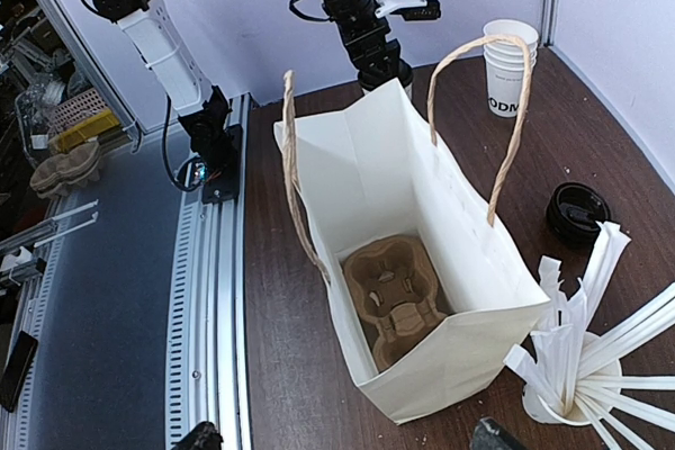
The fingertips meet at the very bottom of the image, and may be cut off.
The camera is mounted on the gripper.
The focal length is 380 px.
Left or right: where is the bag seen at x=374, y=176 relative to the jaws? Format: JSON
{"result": "right"}
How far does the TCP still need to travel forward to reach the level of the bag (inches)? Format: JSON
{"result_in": 11.3}
